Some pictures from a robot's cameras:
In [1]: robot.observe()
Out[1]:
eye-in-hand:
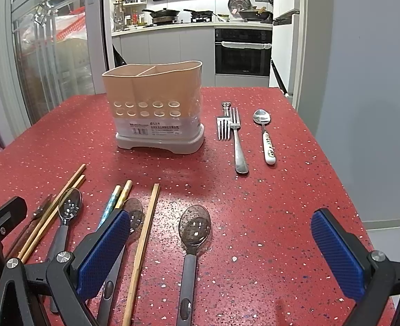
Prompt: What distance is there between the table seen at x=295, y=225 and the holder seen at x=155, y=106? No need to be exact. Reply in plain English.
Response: As the crow flies, the table seen at x=295, y=225 to the holder seen at x=155, y=106 is 24 cm.

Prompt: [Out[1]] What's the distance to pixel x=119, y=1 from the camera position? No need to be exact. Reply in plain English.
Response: Relative to the camera, pixel x=119, y=1 sits at a depth of 186 cm.

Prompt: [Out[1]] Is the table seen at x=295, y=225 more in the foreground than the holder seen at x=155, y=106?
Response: yes

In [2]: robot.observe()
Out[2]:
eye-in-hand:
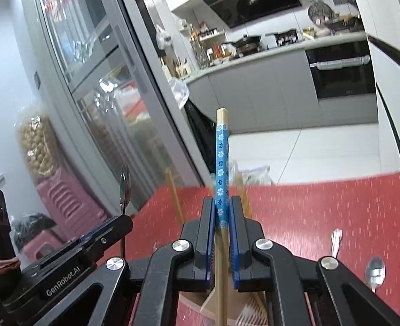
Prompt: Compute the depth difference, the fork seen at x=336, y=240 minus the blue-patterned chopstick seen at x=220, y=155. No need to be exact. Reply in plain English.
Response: The fork seen at x=336, y=240 sits deeper in the scene than the blue-patterned chopstick seen at x=220, y=155, by 17 cm.

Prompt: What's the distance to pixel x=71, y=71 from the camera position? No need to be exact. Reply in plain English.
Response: Pixel x=71, y=71 is at a depth of 83 cm.

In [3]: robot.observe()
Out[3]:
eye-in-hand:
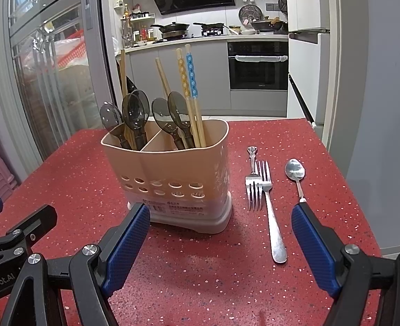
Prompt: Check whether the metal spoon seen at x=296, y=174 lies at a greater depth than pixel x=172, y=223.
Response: yes

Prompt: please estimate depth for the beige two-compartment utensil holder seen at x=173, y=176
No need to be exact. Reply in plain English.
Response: Relative to the camera, the beige two-compartment utensil holder seen at x=173, y=176 sits at a depth of 24 cm.

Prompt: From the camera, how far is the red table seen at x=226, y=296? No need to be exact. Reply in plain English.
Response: Judging by eye, the red table seen at x=226, y=296 is 20 cm from the camera.

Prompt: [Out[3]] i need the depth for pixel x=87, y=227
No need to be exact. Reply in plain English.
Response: The distance from the camera to pixel x=87, y=227 comes out to 30 cm.

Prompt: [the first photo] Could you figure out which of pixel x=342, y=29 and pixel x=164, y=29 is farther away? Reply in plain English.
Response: Between pixel x=342, y=29 and pixel x=164, y=29, the one lying at greater depth is pixel x=164, y=29.

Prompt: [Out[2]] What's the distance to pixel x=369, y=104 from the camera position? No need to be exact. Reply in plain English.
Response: Along the camera's viewing axis, pixel x=369, y=104 is 130 cm out.

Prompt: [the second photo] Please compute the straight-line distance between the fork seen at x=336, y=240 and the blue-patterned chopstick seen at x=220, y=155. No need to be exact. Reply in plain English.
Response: The actual distance between the fork seen at x=336, y=240 and the blue-patterned chopstick seen at x=220, y=155 is close to 32 cm.

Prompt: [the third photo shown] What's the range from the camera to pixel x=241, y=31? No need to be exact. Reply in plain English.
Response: The depth of pixel x=241, y=31 is 190 cm.

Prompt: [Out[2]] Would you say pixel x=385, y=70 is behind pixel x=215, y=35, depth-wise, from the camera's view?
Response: no

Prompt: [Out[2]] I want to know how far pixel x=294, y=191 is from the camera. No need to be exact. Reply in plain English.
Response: The z-distance from the camera to pixel x=294, y=191 is 48 cm.

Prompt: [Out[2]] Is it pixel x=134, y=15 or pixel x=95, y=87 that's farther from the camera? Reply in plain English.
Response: Between pixel x=134, y=15 and pixel x=95, y=87, the one lying at greater depth is pixel x=95, y=87.

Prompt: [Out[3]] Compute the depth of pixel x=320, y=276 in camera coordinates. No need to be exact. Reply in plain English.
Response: From the lens, pixel x=320, y=276 is about 7 cm away.

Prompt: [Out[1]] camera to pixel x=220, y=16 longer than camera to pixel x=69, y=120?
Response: yes

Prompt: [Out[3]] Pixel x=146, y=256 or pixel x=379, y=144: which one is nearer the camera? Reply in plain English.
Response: Looking at pixel x=146, y=256 and pixel x=379, y=144, the camera sits closer to pixel x=146, y=256.

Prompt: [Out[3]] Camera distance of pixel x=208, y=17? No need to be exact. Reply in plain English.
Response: Looking through the camera, pixel x=208, y=17 is about 196 cm away.

